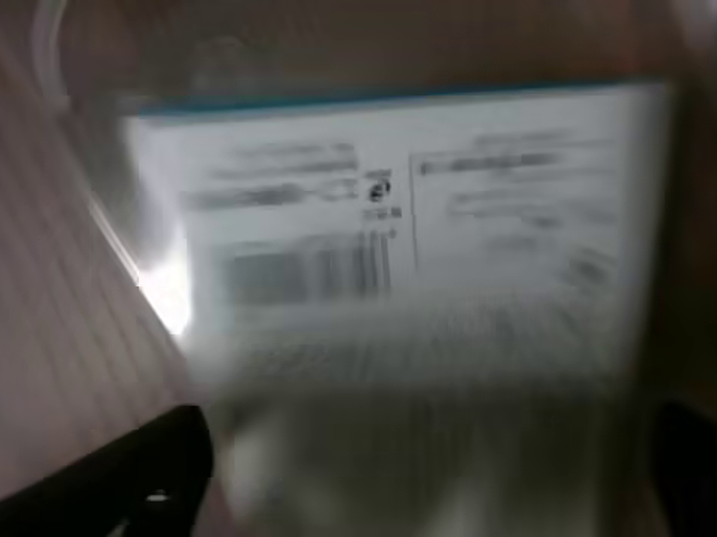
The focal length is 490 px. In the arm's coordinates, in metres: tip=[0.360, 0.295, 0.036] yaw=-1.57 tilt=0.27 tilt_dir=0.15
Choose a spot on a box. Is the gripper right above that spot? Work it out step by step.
Box: at (413, 237)
Where the gripper would land: (428, 362)
Offset right in the picture ≈ -0.004 m
Offset up in the picture ≈ 0.036 m
Picture right, in the arm's axes = (cos(yaw), sin(yaw)) = (cos(-1.57), sin(-1.57)) = (0.001, -1.000)
Picture up, in the arm's axes = (-sin(yaw), cos(yaw)) = (1.000, 0.001)
Move = offset right · picture right + offset up · picture up = -0.004 · (0.001, -1.000) + 0.036 · (1.000, 0.001) = (0.036, 0.004) m
Target = tip + move = (0.360, 0.295) + (0.036, 0.004) = (0.396, 0.299) m
Distance to move = √(0.036² + 0.004²) = 0.036 m
Lined up (within 0.02 m)? 0.036 ≥ 0.02, so no
